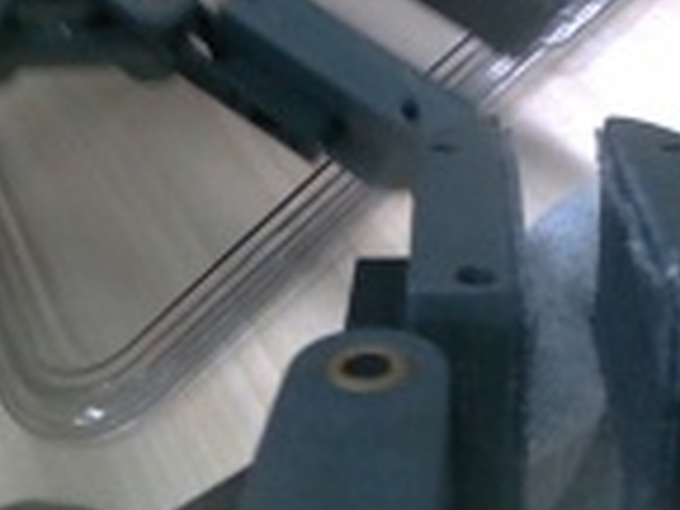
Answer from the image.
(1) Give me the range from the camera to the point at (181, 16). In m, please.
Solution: 0.131
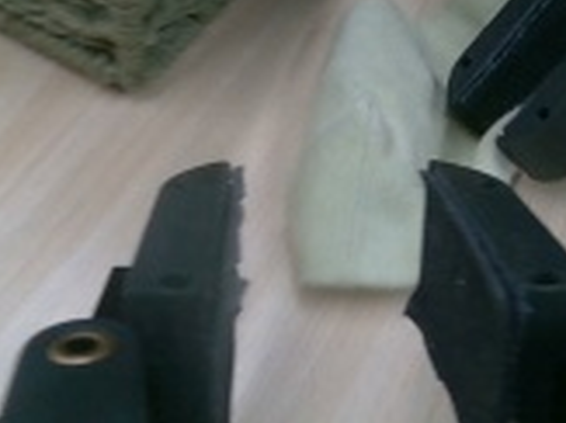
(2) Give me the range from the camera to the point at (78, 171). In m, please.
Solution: 0.172
